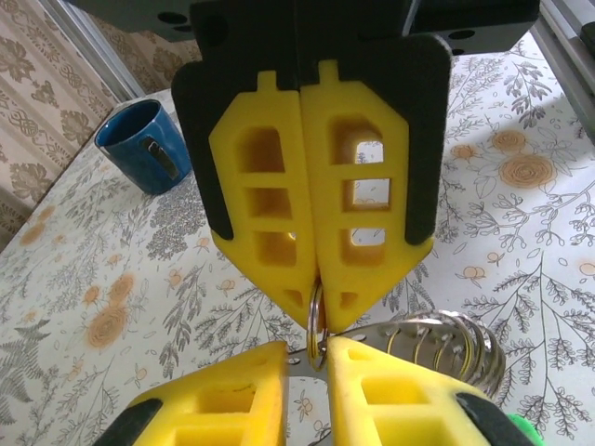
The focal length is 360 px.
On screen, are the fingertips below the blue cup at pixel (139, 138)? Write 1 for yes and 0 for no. 1
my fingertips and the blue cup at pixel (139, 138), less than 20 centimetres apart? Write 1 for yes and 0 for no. 0
